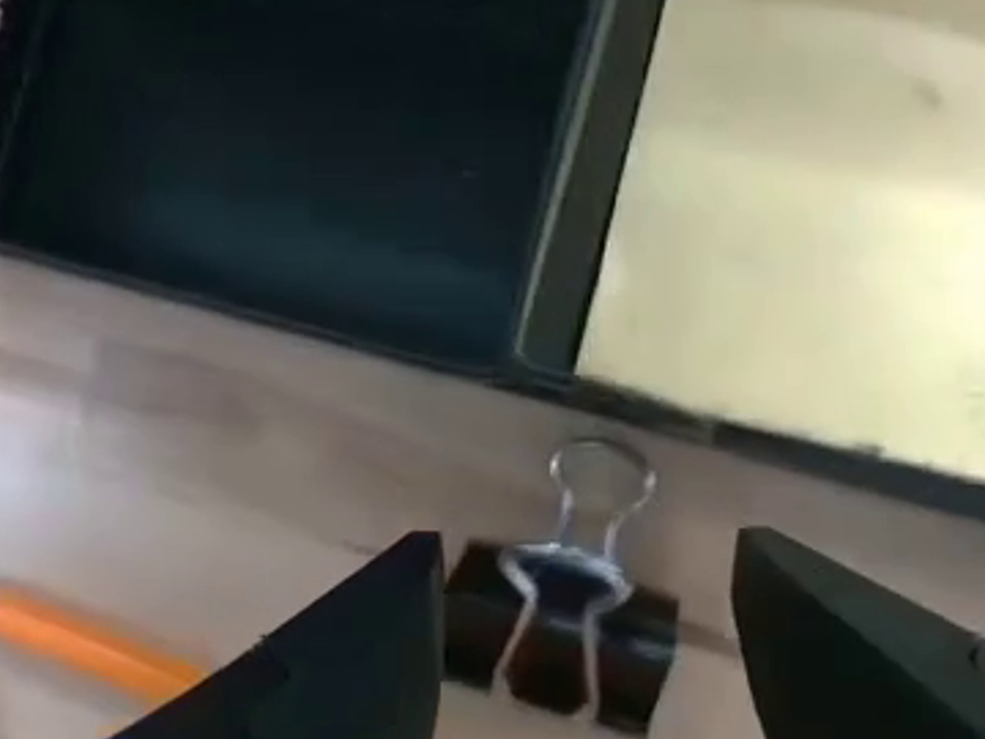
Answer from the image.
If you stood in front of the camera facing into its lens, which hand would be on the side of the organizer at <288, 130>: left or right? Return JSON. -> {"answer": "right"}
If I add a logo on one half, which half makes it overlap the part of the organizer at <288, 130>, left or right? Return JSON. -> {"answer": "left"}
